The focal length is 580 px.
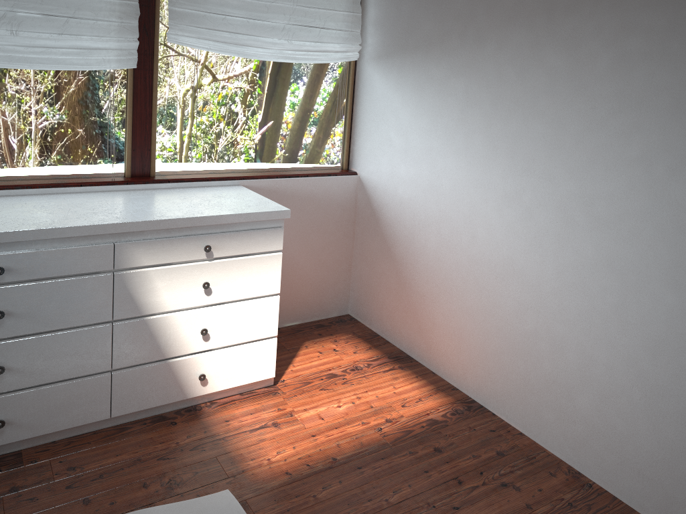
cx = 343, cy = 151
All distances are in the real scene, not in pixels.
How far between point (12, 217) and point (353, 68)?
2.06m

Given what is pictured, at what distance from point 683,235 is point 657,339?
39 cm

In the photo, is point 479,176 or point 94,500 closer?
point 94,500

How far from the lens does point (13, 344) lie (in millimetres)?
2152

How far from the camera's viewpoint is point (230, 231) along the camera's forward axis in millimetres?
2582

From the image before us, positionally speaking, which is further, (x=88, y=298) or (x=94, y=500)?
(x=88, y=298)

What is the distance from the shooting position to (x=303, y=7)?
10.8ft

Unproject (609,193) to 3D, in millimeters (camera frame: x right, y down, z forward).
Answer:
(1019, 164, 2236)

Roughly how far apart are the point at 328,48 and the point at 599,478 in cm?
243

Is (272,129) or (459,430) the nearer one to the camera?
(459,430)

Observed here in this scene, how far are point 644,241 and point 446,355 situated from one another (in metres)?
1.27

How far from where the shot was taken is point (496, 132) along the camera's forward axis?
270 centimetres

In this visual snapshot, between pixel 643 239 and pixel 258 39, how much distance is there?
81.8 inches

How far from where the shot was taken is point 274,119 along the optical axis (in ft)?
11.1

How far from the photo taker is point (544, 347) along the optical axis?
249 centimetres

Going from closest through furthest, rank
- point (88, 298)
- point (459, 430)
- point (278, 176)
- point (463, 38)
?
1. point (88, 298)
2. point (459, 430)
3. point (463, 38)
4. point (278, 176)

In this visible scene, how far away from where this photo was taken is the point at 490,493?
2195 millimetres

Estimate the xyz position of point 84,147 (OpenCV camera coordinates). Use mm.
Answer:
(-1262, -17, 2857)

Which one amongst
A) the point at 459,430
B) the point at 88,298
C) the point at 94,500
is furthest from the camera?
the point at 459,430

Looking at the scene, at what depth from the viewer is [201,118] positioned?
10.4 feet

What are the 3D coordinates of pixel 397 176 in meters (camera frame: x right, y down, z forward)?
(0.31, 0.14, 3.31)

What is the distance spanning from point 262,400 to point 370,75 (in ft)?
6.18

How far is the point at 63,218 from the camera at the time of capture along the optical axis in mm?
2296
